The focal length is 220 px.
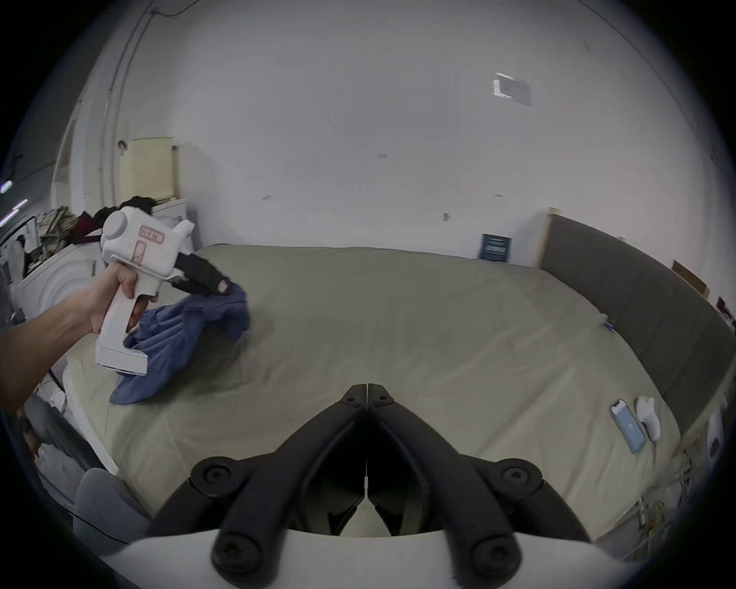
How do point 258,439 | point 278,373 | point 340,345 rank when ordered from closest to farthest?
point 258,439
point 278,373
point 340,345

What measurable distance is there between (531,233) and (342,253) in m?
1.036

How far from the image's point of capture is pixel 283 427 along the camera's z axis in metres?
0.275

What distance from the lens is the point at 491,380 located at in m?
0.355

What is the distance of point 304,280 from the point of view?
71.2cm

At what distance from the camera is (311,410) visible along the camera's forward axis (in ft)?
1.010

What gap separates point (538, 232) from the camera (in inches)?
37.50

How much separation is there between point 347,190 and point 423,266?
0.554 metres

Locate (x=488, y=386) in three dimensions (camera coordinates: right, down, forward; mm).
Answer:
(225, 171, 344)

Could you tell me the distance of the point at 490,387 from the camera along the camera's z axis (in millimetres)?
340

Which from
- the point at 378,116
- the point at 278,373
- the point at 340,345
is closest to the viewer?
the point at 278,373

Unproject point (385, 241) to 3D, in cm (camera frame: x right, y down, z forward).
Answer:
(9.2, -28.2, 111.5)

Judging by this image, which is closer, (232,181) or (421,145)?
(421,145)

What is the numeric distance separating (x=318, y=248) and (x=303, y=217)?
0.224m

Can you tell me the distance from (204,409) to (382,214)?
1.051 metres

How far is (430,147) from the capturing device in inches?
33.94

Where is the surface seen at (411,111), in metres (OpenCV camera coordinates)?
(0.209, -0.876, 0.787)

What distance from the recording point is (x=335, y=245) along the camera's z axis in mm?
1160

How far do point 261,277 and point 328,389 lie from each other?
545mm

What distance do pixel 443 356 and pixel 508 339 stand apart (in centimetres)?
19.3

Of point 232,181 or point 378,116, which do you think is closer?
point 378,116

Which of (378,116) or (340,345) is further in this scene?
(378,116)

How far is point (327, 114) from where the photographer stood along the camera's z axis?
836mm
